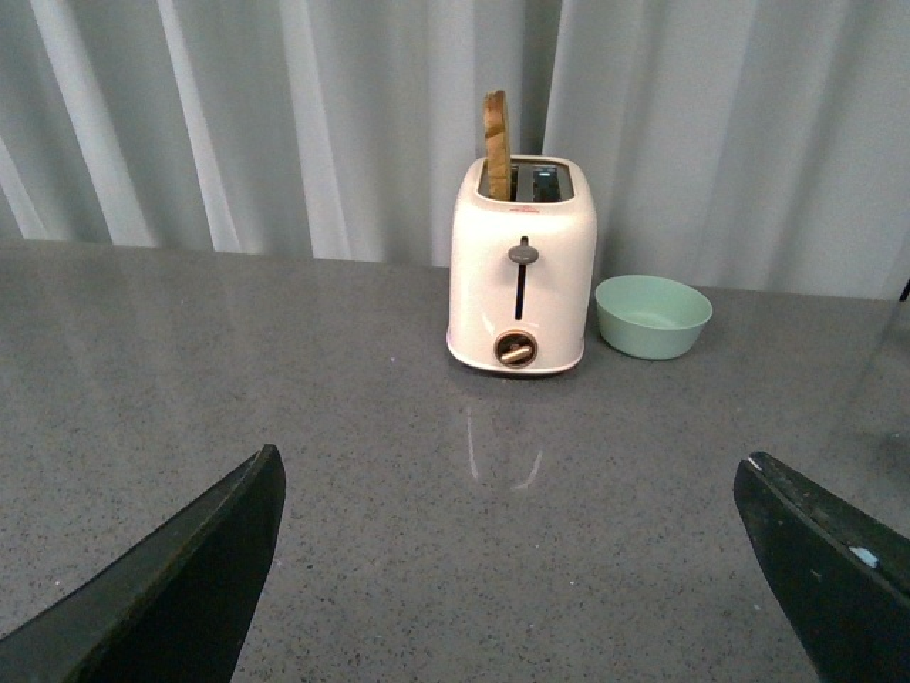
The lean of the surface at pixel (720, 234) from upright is 2 degrees.
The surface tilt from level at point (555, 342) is 90 degrees.
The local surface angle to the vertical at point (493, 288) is 0 degrees.
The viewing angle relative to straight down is 59 degrees.
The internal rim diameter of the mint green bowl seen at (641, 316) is 0.12 metres.
